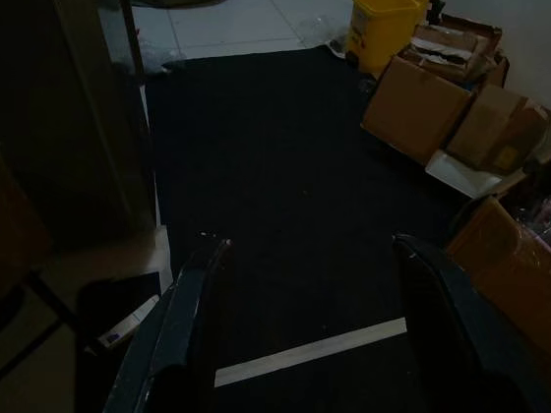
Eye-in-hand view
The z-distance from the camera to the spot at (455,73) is 1043 millimeters.
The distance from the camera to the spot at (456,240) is 817 millimeters.
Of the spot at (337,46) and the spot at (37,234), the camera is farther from the spot at (337,46).
